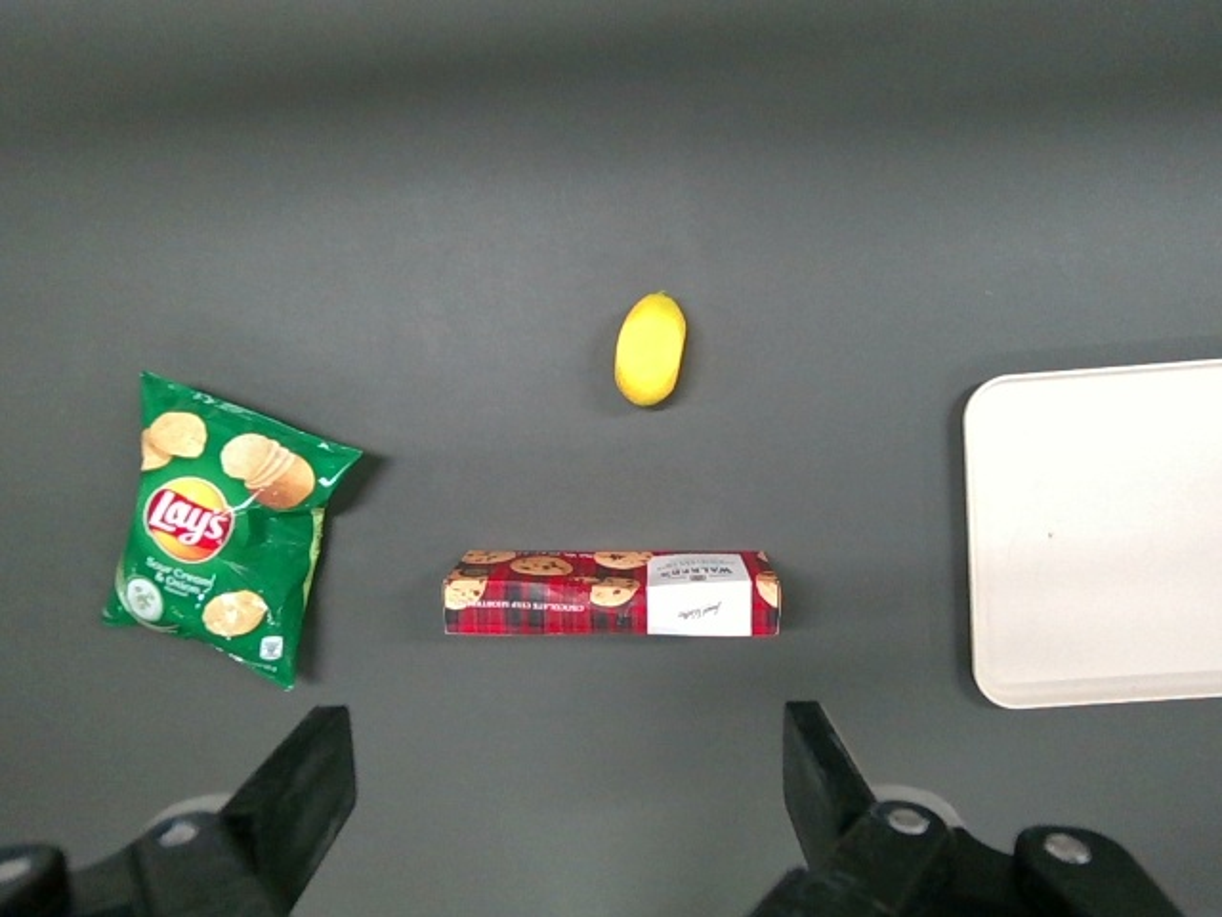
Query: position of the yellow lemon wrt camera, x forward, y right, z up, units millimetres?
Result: (534, 24, 85)
